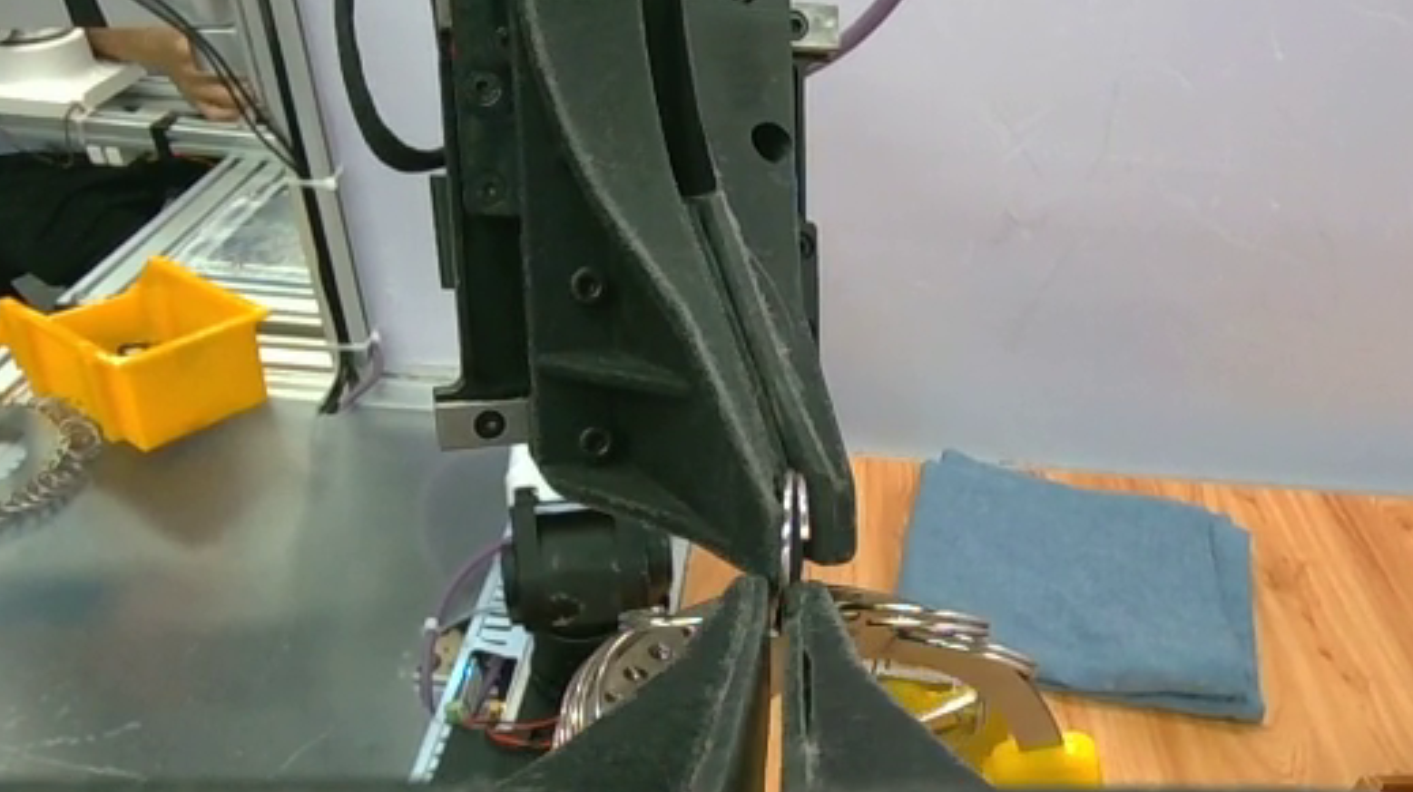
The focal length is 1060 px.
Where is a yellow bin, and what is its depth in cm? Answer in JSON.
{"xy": [159, 363], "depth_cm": 74.7}
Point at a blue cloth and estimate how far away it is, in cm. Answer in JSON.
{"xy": [1114, 589], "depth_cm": 72.4}
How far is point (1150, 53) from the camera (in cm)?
70.7
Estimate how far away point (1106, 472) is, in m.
0.921
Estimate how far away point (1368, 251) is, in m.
0.789
